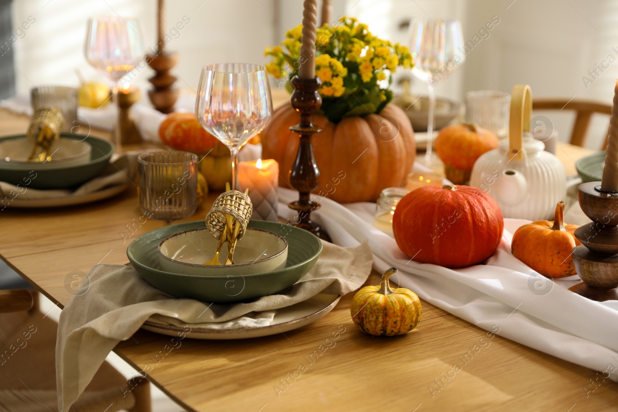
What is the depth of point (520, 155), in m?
1.089
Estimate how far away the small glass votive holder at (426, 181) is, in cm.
120.4
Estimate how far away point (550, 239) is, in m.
0.874
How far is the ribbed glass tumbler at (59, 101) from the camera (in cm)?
159.2
